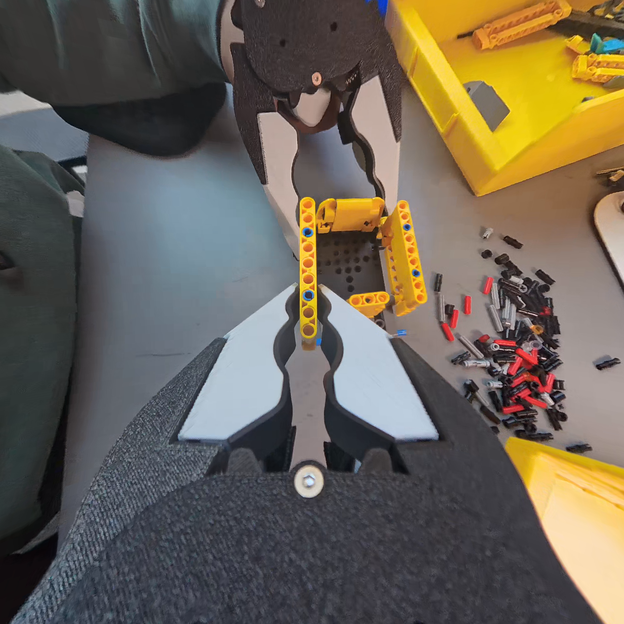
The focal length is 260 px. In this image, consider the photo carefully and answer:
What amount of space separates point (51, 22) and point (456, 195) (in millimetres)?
378

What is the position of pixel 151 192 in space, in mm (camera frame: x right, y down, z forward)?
(-163, -122, 266)

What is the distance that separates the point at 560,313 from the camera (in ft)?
0.746

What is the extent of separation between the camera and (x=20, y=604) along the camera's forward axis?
0.643 ft

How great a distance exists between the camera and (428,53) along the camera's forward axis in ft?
0.741

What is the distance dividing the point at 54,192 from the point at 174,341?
0.501 feet

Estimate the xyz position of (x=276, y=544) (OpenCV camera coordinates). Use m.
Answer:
(-0.006, 0.039, 0.043)

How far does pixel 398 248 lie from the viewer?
0.175m

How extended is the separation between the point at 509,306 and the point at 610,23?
1.035ft

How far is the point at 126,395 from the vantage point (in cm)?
22.6

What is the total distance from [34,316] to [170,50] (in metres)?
0.238

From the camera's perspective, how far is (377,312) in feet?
0.605

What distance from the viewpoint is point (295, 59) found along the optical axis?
0.152 metres

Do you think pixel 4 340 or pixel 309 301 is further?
pixel 4 340

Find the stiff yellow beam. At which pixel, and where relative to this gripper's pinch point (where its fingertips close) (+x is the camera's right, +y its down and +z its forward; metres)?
[308, 256], offset (-0.002, -0.012, -0.027)

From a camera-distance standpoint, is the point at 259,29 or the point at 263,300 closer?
the point at 259,29

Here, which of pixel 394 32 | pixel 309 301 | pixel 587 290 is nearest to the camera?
pixel 309 301

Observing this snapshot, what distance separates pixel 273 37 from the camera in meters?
0.146
